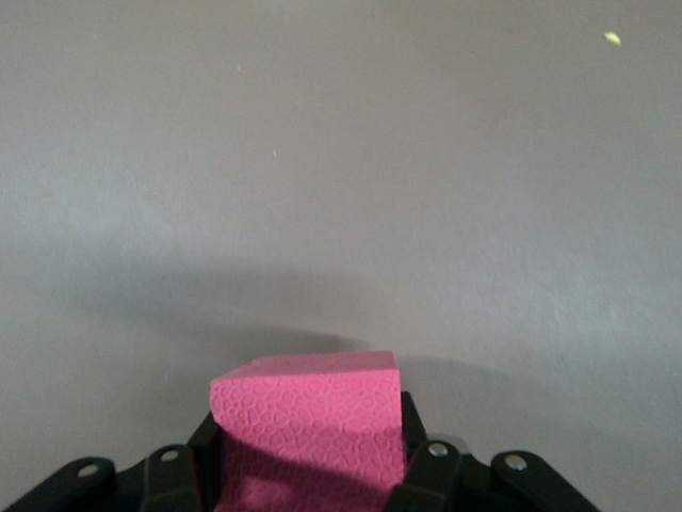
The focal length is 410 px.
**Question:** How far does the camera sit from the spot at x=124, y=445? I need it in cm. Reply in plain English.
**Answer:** Looking through the camera, the spot at x=124, y=445 is about 23.3 centimetres away.

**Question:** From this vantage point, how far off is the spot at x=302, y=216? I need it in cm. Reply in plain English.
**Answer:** From where the picture was taken, the spot at x=302, y=216 is about 23.6 centimetres away.

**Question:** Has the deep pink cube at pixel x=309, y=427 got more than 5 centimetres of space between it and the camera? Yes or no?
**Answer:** Yes

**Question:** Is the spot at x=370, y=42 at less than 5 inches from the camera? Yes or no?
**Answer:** No

